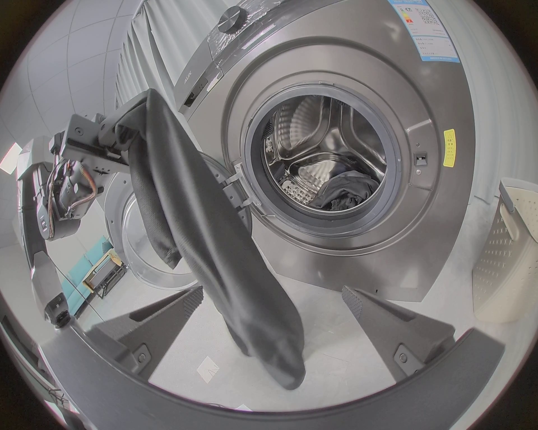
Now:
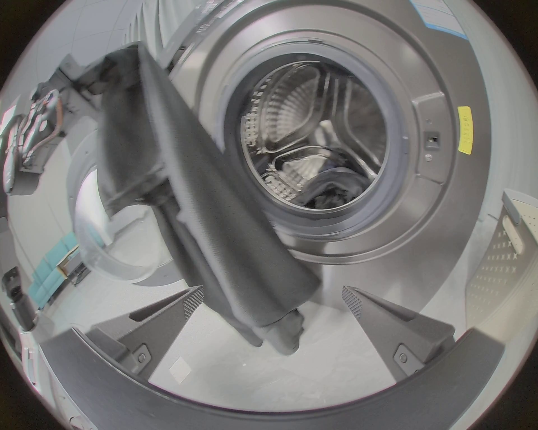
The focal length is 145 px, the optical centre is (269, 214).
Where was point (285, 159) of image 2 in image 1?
[300, 165]
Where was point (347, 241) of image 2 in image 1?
[359, 236]
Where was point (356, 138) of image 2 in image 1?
[362, 142]
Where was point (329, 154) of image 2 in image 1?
[339, 158]
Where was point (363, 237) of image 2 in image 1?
[372, 233]
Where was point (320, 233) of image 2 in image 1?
[338, 232]
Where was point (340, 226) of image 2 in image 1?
[353, 225]
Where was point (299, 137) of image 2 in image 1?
[311, 144]
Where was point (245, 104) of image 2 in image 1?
[266, 130]
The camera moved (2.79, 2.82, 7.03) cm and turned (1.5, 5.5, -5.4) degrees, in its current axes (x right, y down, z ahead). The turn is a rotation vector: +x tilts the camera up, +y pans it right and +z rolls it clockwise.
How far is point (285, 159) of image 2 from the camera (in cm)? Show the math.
Same point in image 1: (300, 165)
Lens distortion: small
Without the rotation = (300, 165) rotated by (-1.5, -5.5, 5.4) degrees = (290, 172)
Disparity in y = 172 - 159 = 13 px
Pixels from centre = 172 - 214 = -42 px
Depth = (focal length * move down - pixels from centre * move ahead) / disparity = (145 * 2.82 - (-42) * 7.03) / 13 = (408.9 - (-295.26)) / 13 = 704.16 / 13 = 54.2 cm
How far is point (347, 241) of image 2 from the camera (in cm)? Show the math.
Same point in image 1: (359, 236)
Lens distortion: too large to triangulate
Depth by eye: about 23.8 cm
